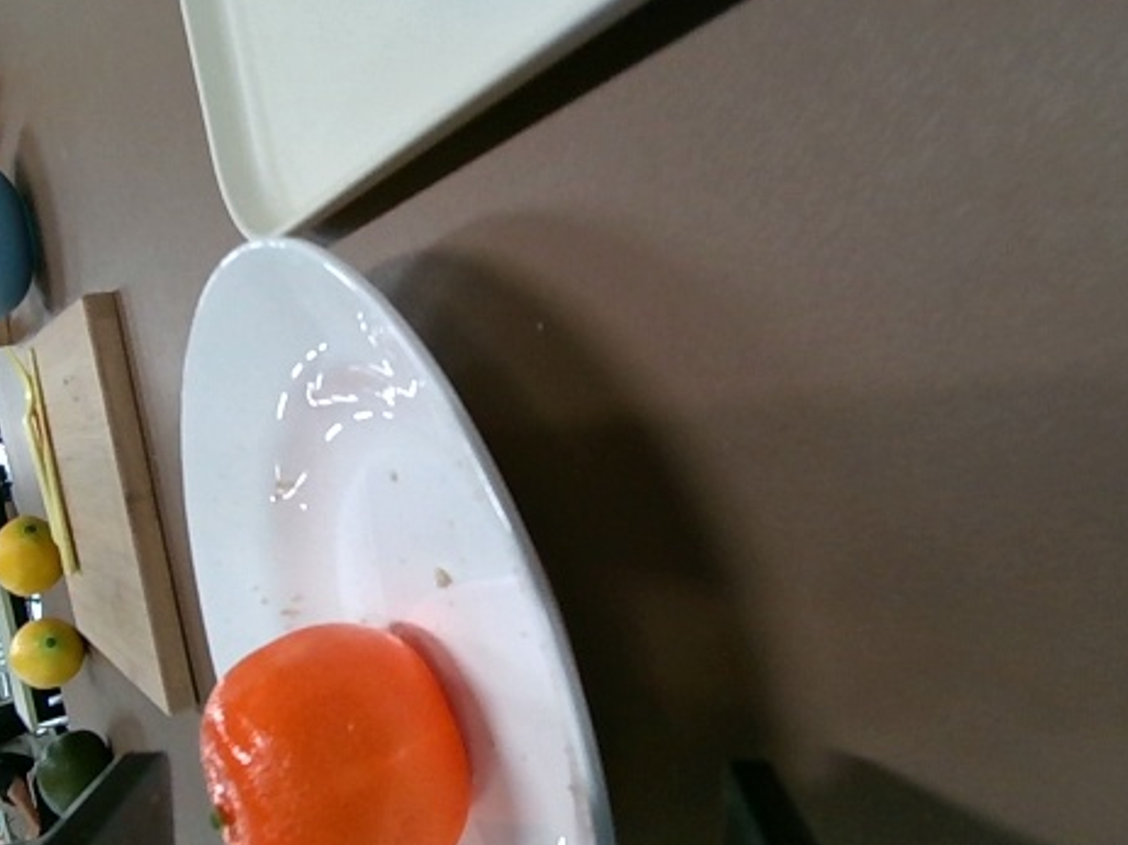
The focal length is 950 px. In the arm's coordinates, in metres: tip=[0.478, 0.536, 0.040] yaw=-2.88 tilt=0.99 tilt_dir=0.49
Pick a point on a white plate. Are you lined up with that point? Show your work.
White plate: pixel (347, 500)
Where the gripper would land if lowered straight down: (658, 691)
Gap right in the picture ≈ -0.117 m
Gap up in the picture ≈ 0.008 m
Picture right, in the arm's axes = (cos(yaw), sin(yaw)) = (cos(-2.88), sin(-2.88)) = (-0.966, -0.259)
Picture up, in the arm's axes = (-sin(yaw), cos(yaw)) = (0.259, -0.966)
Move = gap right × picture right + gap up × picture up = -0.117 × (-0.966, -0.259) + 0.008 × (0.259, -0.966) = (0.115, 0.023) m
Goal = tip + move = (0.478, 0.536) + (0.115, 0.023) = (0.593, 0.559) m
Length of the move = √(0.115² + 0.023²) = 0.117 m
Lined up (within 0.02 m)? 0.117 ≥ 0.02, so no
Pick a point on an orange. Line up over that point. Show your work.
Orange: pixel (334, 760)
Where the gripper would land if lowered straight down: (658, 691)
Gap right in the picture ≈ -0.054 m
Gap up in the picture ≈ -0.028 m
Picture right, in the arm's axes = (cos(yaw), sin(yaw)) = (cos(-2.88), sin(-2.88)) = (-0.966, -0.259)
Picture up, in the arm's axes = (-sin(yaw), cos(yaw)) = (0.259, -0.966)
Move = gap right × picture right + gap up × picture up = -0.054 × (-0.966, -0.259) + (-0.028) × (0.259, -0.966) = (0.045, 0.041) m
Goal = tip + move = (0.478, 0.536) + (0.045, 0.041) = (0.523, 0.577) m
Length of the move = √(0.045² + 0.041²) = 0.061 m
Lined up to begin with (within 0.02 m)? 0.061 ≥ 0.02, so no
